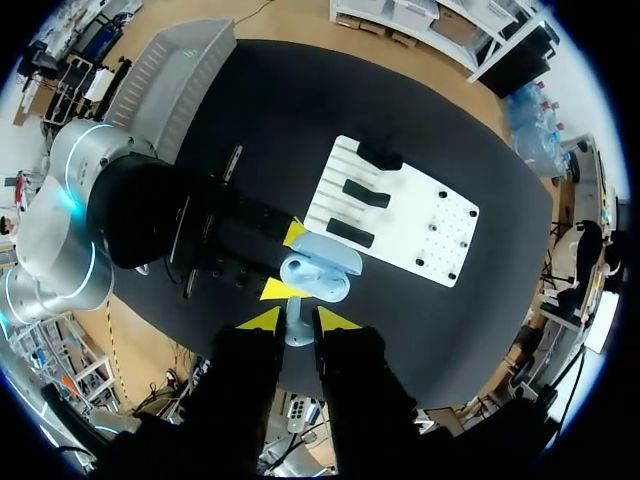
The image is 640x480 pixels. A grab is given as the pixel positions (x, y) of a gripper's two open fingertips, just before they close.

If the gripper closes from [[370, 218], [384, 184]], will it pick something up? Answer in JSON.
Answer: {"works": true}

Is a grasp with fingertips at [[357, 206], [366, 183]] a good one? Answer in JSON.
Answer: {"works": true}

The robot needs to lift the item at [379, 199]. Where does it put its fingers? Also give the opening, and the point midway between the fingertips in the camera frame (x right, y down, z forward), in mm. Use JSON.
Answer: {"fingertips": [[358, 208], [368, 182]], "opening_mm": 42, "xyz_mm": [82, -56, 299]}

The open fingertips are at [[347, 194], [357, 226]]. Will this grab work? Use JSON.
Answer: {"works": false, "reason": "finger_hits_object"}

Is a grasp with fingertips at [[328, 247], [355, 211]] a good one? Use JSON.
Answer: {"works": true}

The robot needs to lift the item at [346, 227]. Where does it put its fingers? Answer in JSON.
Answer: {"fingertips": [[342, 244], [352, 218]]}

